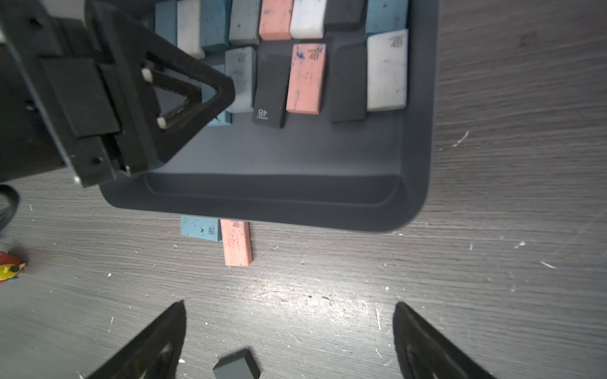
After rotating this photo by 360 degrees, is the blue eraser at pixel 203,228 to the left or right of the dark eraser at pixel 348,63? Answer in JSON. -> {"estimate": "left"}
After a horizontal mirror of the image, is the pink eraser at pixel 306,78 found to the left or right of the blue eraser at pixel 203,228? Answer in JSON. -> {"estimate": "left"}
